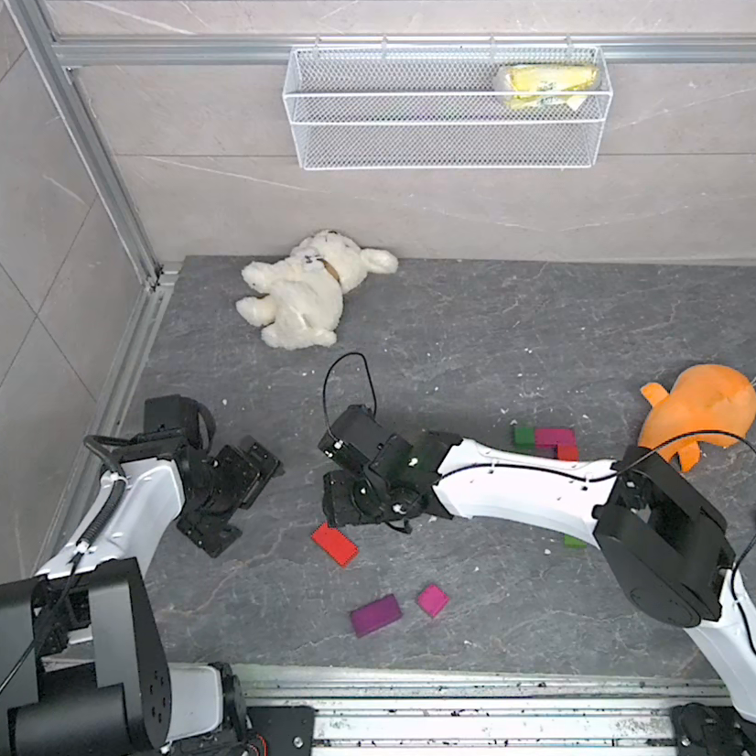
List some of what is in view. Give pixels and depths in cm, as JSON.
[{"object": "purple rectangular block", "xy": [374, 614], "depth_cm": 84.3}, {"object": "white wire mesh basket", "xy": [413, 116], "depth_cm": 90.2}, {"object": "yellow sponge in basket", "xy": [536, 85], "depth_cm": 86.4}, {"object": "white plush dog", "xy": [297, 301], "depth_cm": 104.6}, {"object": "pink cube block", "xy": [433, 599], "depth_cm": 84.7}]
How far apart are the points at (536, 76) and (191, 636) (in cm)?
83.2
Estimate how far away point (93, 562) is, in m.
0.472
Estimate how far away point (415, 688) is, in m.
0.811
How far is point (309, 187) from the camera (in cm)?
115.0
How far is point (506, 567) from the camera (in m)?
0.882
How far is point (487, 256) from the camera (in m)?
1.249
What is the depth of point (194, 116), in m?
1.038
